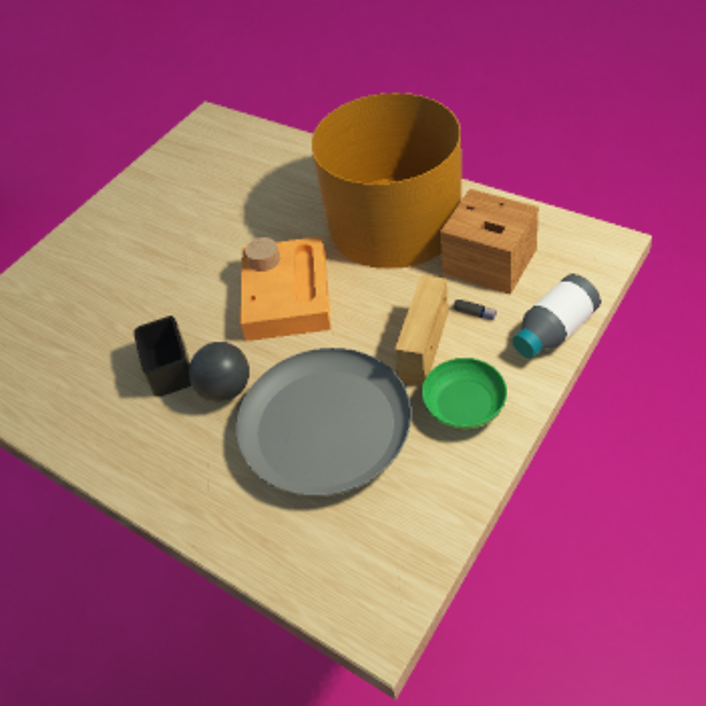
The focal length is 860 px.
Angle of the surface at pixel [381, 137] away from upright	1°
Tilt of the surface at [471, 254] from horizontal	90°
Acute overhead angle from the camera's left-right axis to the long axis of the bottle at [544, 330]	44°
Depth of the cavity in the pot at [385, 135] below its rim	5 inches
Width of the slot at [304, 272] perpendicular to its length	1 inch
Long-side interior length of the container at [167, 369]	3 inches
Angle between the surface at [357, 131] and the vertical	1°
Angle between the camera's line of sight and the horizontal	50°
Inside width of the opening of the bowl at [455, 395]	3 inches
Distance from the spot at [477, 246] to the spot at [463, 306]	3 inches
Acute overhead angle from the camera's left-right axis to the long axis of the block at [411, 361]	73°
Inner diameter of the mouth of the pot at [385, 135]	7 inches
